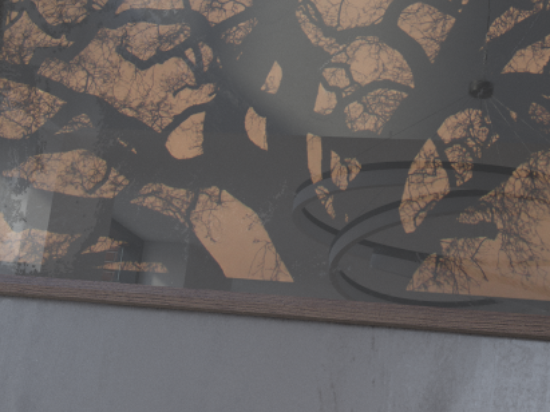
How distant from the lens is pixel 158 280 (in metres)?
1.61

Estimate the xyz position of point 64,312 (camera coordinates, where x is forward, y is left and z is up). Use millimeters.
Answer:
(1655, 295, -149)

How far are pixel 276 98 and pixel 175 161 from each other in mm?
163

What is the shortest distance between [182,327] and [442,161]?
1.34 ft

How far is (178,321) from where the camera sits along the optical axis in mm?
1604

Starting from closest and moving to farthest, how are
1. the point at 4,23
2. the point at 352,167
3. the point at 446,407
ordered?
the point at 446,407 < the point at 352,167 < the point at 4,23

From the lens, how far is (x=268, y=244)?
62.3 inches

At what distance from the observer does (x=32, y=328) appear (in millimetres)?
1661

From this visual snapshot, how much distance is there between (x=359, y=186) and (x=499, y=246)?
0.66 feet

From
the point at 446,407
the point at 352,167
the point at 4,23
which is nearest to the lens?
the point at 446,407

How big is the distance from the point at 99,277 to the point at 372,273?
384 millimetres

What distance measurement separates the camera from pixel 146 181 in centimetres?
166

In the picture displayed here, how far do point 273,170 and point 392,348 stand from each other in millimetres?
292

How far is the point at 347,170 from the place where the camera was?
62.3 inches

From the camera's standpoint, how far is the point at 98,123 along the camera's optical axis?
1.71 m

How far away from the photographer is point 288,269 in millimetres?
1564

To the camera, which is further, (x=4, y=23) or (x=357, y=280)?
(x=4, y=23)

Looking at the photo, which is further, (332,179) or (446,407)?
(332,179)

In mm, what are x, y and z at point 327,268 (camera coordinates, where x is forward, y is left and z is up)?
(1550, -68, -82)

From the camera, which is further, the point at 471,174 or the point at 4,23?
the point at 4,23

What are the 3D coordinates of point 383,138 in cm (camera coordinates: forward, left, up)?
(158, -14, 9)

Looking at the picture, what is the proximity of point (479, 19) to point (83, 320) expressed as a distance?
671 millimetres

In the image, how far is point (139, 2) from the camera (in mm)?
1742
